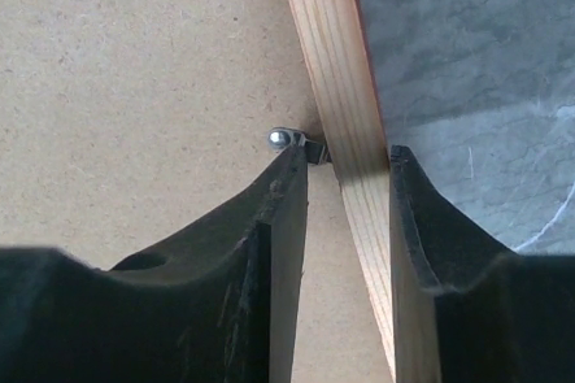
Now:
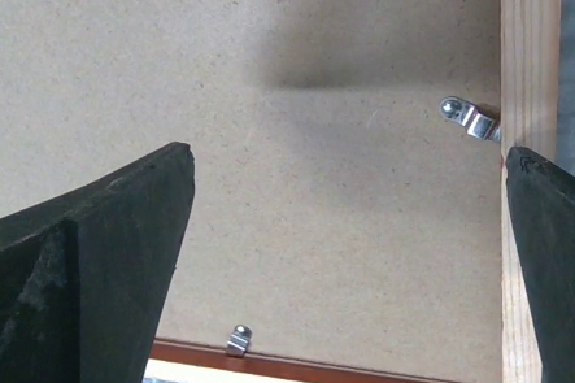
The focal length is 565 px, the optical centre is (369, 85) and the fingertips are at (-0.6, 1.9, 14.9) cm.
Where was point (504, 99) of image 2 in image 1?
[324, 121]
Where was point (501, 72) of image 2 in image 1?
[315, 95]
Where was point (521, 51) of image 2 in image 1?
[329, 72]
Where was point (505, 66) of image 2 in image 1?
[318, 89]
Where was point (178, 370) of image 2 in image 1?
out of view
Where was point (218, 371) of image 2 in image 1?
out of view
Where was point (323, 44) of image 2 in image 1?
[125, 99]
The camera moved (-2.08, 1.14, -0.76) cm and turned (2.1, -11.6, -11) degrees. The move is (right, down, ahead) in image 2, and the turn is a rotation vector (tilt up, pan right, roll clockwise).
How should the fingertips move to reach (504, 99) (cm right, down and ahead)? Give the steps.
In image 1: (324, 121)
Lens distortion: small
Corrected for the turn = (324, 121) rotated by (-2.1, 11.6, 11) degrees = (430, 144)
Disparity in x = 430 - 504 = -74 px
Pixels from centre = 430 - 369 = 61 px
Depth = (focal length × move right - pixels from centre × move ahead) / disparity = (565 × (-2.08) - 61 × (-0.76)) / (-74) = (-1175.2 - (-46.36)) / (-74) = -1128.84 / (-74) = 15.3 cm
Right of the camera = (x - centre x) × depth / focal length = (504 - 369) × 15.3 / 565 = 3.7 cm
Down from the camera = (y - centre y) × depth / focal length = (99 - 85) × 15.3 / 565 = 0.4 cm
Offset = (right, down, depth) - fingertips = (3.7, 0.4, 15.3) - (-0.6, 1.9, 14.9) = (4.3, -1.5, 0.4) cm
If I closed now, would that point be between the fingertips? maybe
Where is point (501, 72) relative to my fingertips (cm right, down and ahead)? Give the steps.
In image 1: (315, 95)
Lens distortion: small
Corrected for the turn = (315, 95) rotated by (-2.1, 11.6, 11) degrees = (426, 116)
Disparity in x = 426 - 501 = -75 px
Pixels from centre = 426 - 369 = 57 px
Depth = (focal length × move right - pixels from centre × move ahead) / disparity = (565 × (-2.08) - 57 × (-0.76)) / (-75) = (-1175.2 - (-43.32)) / (-75) = -1131.88 / (-75) = 15.1 cm
Right of the camera = (x - centre x) × depth / focal length = (501 - 369) × 15.1 / 565 = 3.5 cm
Down from the camera = (y - centre y) × depth / focal length = (72 - 85) × 15.1 / 565 = -0.3 cm
Offset = (right, down, depth) - fingertips = (3.5, -0.3, 15.1) - (-0.6, 1.9, 14.9) = (4.1, -2.2, 0.2) cm
If I closed now, would that point be between the fingertips? no
